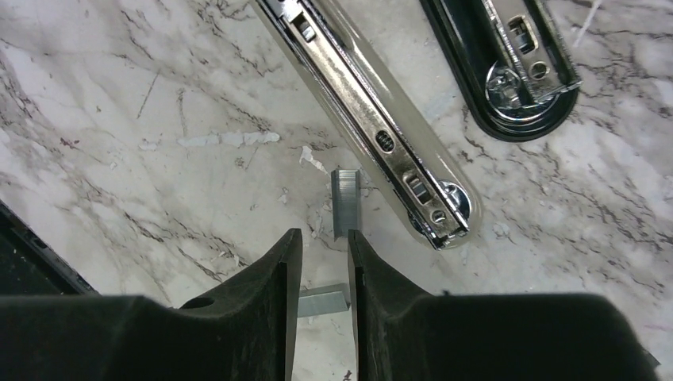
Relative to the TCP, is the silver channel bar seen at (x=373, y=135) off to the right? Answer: Yes
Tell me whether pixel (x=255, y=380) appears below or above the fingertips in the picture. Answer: Below
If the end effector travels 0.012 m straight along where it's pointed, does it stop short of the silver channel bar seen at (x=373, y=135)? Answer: Yes
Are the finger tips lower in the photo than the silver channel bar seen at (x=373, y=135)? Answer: Yes
